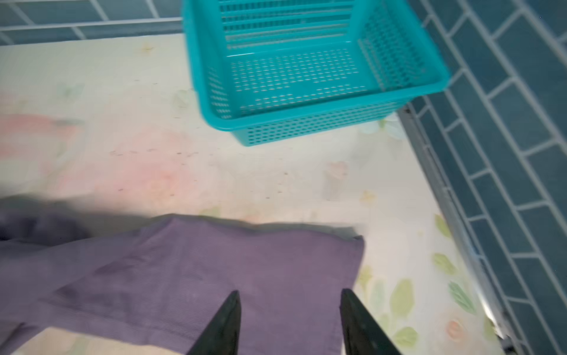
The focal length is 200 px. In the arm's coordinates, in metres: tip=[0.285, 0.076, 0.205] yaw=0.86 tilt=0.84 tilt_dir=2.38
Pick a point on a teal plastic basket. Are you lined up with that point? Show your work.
Teal plastic basket: at (300, 67)
Going straight down, the gripper lands at: (277, 278)
Gap right in the image ≈ 0.041 m
Gap up in the image ≈ 0.371 m
Image right, in the arm's axes = (cos(yaw), sin(yaw)) = (cos(0.86), sin(0.86)) = (0.652, 0.758)
Image up, in the arm's axes = (-sin(yaw), cos(yaw)) = (-0.758, 0.652)
Move = gap right · image right + gap up · image up = 0.041 · (0.652, 0.758) + 0.371 · (-0.758, 0.652) = (-0.254, 0.273) m
Goal = tip + move = (0.285, 0.076) + (-0.254, 0.273) = (0.031, 0.349) m
Distance to move = √((-0.254)² + 0.273²) = 0.373 m
Lined up (within 0.02 m)? 0.373 ≥ 0.02, so no
